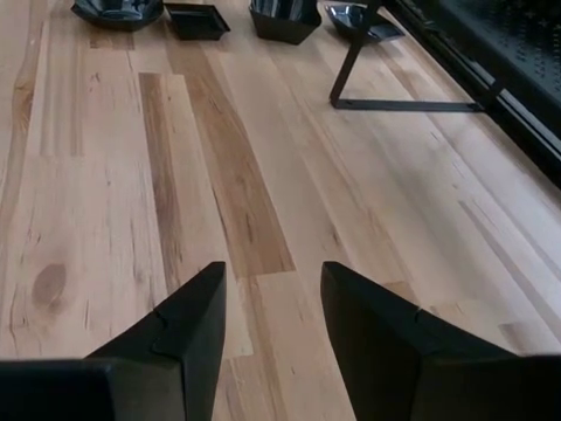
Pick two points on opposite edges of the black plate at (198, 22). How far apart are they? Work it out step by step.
Actual span ~ 6.0 cm
Edges: (172, 21), (224, 21)
Span in pixels = 224 - 172 = 52 px
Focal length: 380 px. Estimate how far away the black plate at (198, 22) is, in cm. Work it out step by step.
Distance = focal length * actual span / span in pixels = 380 * 6.0 / 52 = 43.8 cm
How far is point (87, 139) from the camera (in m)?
0.299
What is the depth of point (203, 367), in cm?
7.5
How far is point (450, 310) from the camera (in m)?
0.270
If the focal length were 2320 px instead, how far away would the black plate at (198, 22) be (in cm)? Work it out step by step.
Distance = focal length * actual span / span in pixels = 2320 * 6.0 / 52 = 267.7 cm
